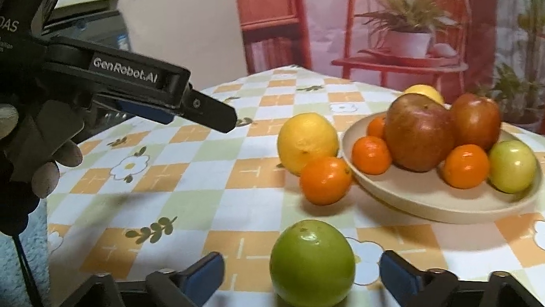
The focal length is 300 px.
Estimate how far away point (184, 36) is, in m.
1.121
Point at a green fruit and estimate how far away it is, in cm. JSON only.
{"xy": [312, 265], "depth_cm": 13.3}
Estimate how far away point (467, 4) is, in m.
0.705
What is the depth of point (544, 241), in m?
0.168
